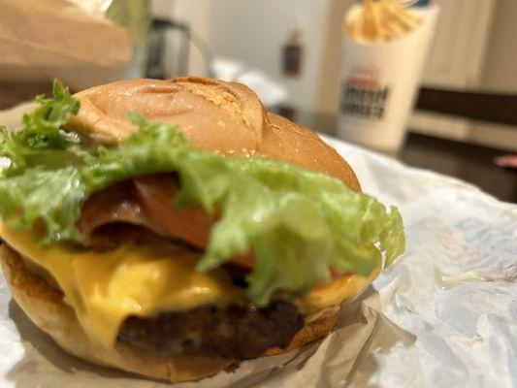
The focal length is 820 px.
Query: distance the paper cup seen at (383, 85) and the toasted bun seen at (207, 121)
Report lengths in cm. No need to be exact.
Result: 31
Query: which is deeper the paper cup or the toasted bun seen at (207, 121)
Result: paper cup
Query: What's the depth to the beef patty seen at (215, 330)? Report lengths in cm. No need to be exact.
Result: 25
